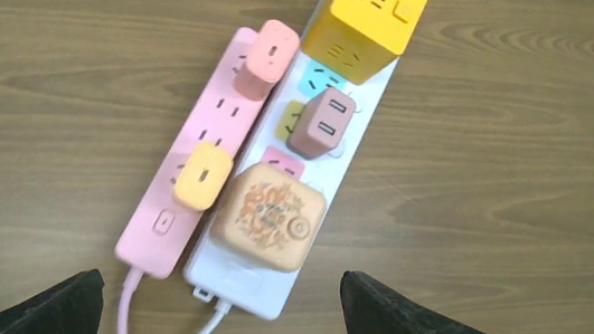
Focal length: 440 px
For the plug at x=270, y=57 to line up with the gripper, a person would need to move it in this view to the left.
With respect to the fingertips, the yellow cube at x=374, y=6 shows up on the right side of the frame.
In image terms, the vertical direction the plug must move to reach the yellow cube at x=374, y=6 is up.
